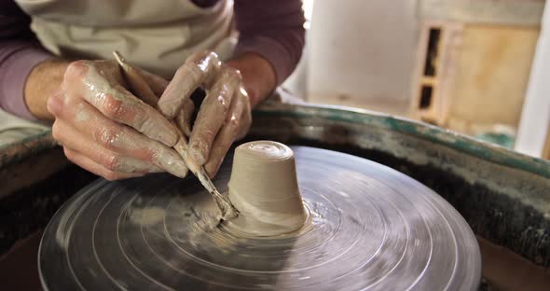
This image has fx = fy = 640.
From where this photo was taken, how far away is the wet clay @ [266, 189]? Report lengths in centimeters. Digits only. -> 53.7
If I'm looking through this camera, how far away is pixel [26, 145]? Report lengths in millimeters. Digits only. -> 619
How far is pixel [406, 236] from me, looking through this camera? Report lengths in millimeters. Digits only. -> 542
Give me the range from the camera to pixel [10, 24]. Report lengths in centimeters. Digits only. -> 74.1
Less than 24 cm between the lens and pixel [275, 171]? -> No.
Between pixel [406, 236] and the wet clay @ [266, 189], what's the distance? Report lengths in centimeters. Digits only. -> 12.5
